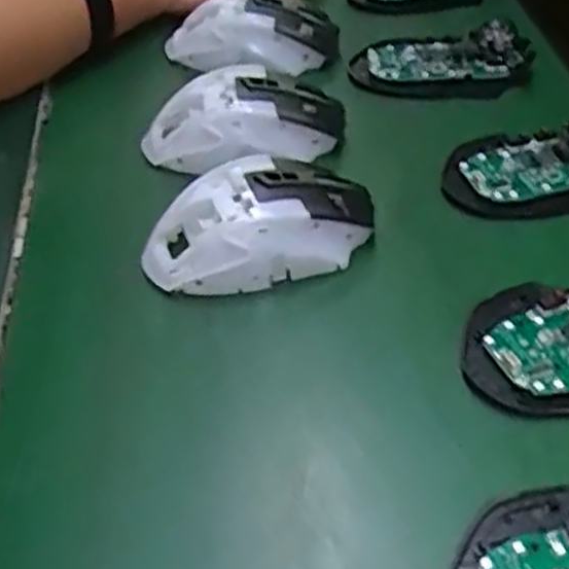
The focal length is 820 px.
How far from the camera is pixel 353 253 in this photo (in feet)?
1.306

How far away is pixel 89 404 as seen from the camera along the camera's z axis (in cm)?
34.7

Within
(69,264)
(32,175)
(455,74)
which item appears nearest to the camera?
(69,264)

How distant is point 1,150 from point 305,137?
172mm

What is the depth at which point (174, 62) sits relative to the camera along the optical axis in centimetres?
54.8

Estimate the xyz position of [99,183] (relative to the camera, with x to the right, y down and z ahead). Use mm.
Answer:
(-98, -53, 439)

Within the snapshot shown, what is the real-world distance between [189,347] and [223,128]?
0.137 m

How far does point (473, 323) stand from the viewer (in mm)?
357

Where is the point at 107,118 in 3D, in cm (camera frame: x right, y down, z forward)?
(-10.5, -9.8, 49.2)

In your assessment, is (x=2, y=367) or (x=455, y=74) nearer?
(x=2, y=367)

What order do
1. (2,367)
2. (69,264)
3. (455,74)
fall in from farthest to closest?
(455,74), (69,264), (2,367)

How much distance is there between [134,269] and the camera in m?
0.387

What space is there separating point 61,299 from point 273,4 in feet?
0.855

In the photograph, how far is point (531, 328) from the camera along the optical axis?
1.144 ft

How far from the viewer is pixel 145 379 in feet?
1.151

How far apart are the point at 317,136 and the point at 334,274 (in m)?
0.103

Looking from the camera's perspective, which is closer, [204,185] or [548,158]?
[204,185]

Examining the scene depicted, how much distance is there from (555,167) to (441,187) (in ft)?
0.206

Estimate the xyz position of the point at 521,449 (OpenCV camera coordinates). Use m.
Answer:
(0.091, 0.064, 0.310)

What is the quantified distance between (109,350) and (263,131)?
15.2cm

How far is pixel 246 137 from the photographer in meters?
0.439

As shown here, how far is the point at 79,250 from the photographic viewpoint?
407mm
